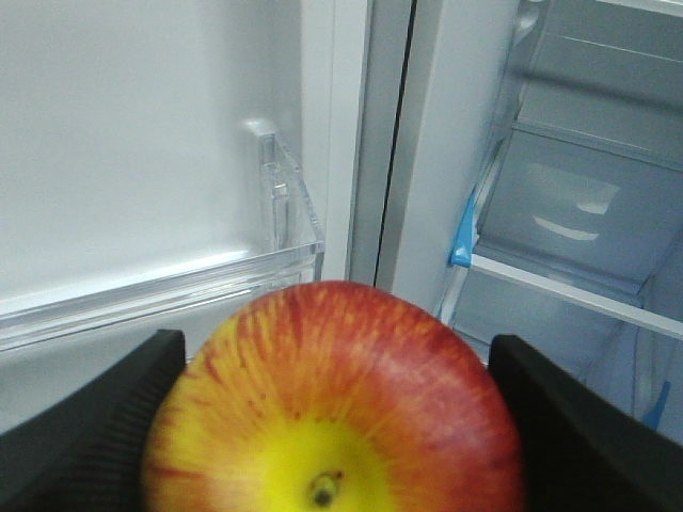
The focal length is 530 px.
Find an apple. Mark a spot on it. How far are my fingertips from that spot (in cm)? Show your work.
Where the fingertips would meet: pixel (339, 369), depth ≈ 12.0 cm
Apple: pixel (327, 363), depth ≈ 8.9 cm
Ahead = object depth − fingertip depth = 8.9 − 12.0 = -3.1 cm
Right of the fingertips ≈ -0.2 cm
Down from the fingertips ≈ -0.9 cm
Straight-line distance = √(ahead² + right² + down²) = √((-3.1)² + (-0.2)² + (-0.9)²) = 3.2 cm
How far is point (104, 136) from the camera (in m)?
0.237
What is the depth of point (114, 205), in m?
0.260
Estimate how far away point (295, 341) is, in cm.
9.1
